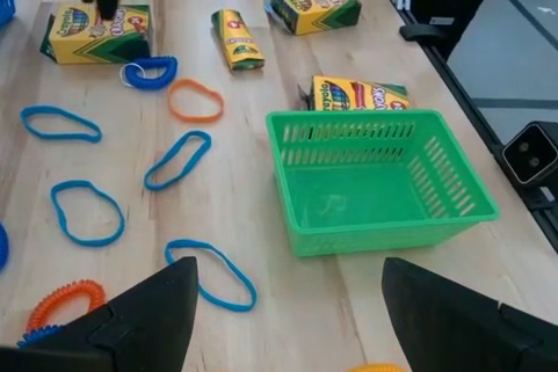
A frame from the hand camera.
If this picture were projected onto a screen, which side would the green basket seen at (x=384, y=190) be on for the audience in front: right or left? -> right
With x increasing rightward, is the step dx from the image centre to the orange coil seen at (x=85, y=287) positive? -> no
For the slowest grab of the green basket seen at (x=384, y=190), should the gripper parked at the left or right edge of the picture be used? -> left
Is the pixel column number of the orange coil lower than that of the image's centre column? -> yes
